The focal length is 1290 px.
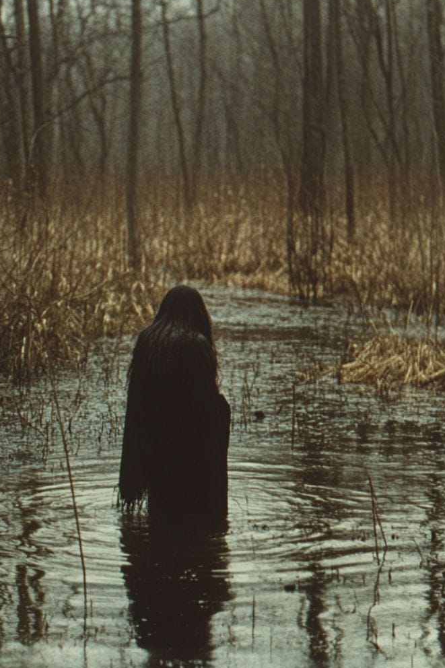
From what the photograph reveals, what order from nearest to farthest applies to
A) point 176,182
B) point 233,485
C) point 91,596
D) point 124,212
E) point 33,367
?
point 91,596
point 233,485
point 33,367
point 124,212
point 176,182

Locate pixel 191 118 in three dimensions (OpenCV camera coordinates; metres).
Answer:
(-1.44, -10.01, 60.23)

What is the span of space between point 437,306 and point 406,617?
525 cm

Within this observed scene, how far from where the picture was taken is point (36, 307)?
10.4m

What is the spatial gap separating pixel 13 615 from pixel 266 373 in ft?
20.5

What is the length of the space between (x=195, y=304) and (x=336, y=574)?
1244 millimetres

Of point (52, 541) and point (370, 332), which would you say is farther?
point (370, 332)

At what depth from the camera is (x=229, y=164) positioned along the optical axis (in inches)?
1313

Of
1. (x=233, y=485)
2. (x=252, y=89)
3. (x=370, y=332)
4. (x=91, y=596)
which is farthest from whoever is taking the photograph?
(x=252, y=89)

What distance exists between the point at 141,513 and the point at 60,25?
2038 cm

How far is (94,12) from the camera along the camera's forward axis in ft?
77.6

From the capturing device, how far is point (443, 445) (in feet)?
26.0

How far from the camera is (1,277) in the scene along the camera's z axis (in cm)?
1049

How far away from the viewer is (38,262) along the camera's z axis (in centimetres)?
1061

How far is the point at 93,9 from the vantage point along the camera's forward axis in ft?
77.5

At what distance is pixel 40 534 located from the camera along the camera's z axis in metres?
5.77

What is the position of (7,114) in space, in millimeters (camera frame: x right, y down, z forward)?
(-3879, -3970, 23346)

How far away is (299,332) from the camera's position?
13.3m

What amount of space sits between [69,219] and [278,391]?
4545mm

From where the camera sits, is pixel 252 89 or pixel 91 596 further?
pixel 252 89

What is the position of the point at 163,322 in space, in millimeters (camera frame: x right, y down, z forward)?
(-244, -49, 5395)

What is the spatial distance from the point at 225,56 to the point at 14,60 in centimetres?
3936

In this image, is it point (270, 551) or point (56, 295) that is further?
point (56, 295)
